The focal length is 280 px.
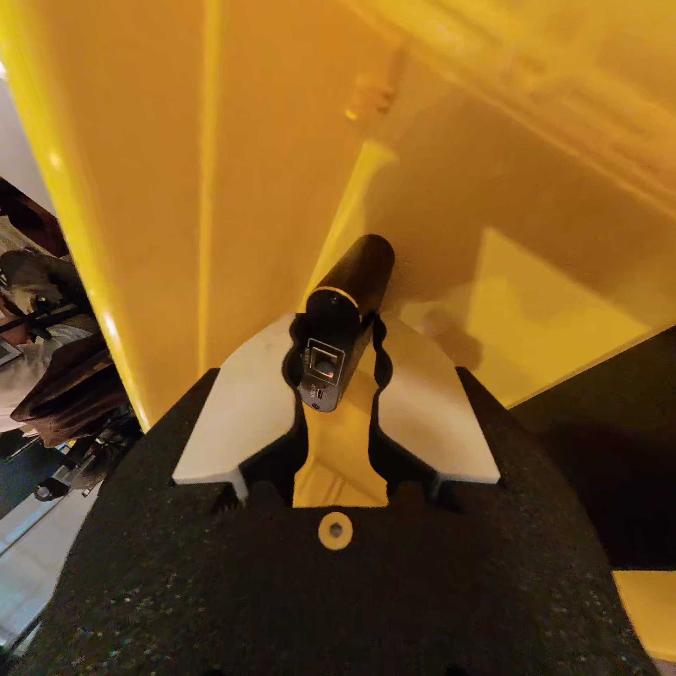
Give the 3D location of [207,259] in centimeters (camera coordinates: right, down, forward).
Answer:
(-3.6, -2.2, 7.8)

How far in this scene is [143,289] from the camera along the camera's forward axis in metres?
0.067

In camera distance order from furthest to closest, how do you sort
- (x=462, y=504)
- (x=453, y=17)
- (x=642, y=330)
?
(x=642, y=330)
(x=453, y=17)
(x=462, y=504)

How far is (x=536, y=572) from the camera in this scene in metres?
0.045

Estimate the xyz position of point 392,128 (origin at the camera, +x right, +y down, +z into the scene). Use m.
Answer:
(0.020, -0.077, 0.104)

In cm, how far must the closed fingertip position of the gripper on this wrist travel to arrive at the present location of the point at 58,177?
11.0

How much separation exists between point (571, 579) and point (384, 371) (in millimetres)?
64

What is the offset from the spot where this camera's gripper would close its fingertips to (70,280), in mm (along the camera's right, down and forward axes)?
(-1521, -317, 1468)

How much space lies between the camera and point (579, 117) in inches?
3.32

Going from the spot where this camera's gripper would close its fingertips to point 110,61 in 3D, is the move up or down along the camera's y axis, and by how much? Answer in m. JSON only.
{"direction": "up", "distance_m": 0.026}

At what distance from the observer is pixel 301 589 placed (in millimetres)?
43

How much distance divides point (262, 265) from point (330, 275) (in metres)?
0.026

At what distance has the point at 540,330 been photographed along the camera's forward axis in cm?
12.3

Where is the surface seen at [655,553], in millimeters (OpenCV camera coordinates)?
(79, 54, 71)

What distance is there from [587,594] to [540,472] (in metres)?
0.021

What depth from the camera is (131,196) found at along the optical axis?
0.167ft

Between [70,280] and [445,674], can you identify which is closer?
[445,674]

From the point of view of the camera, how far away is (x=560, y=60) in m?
0.079

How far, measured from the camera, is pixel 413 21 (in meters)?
0.086

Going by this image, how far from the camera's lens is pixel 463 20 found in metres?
0.083

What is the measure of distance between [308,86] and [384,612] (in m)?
0.105

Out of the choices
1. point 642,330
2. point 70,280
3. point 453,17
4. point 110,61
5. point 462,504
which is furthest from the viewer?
point 70,280

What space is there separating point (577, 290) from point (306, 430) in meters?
0.113

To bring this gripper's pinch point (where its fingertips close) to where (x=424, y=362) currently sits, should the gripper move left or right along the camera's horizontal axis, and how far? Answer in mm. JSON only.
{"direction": "right", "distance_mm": 30}

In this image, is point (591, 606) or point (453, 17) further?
point (453, 17)

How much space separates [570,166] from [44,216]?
2.290 m

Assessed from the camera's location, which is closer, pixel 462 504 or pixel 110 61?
pixel 110 61
